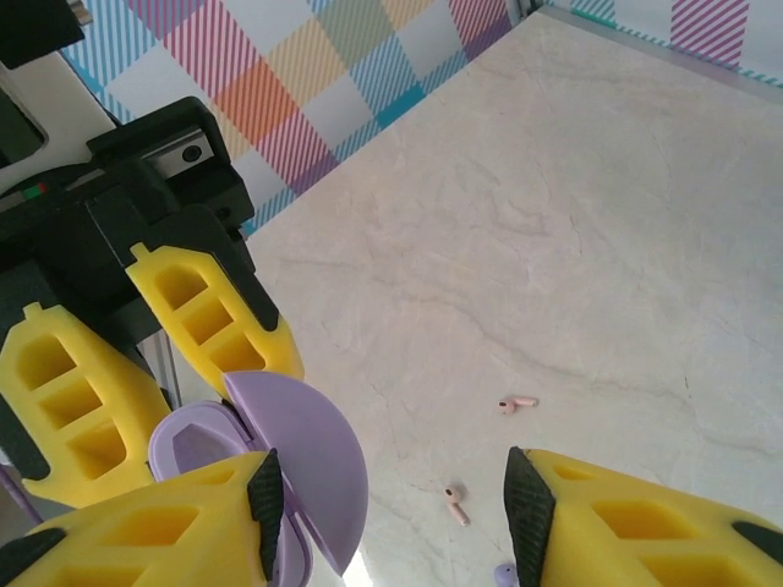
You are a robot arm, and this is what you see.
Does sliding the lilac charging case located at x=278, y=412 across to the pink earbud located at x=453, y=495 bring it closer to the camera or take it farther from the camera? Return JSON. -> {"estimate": "farther"}
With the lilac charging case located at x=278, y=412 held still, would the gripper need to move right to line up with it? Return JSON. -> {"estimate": false}
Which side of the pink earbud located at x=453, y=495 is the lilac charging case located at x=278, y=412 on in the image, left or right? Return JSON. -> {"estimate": "left"}
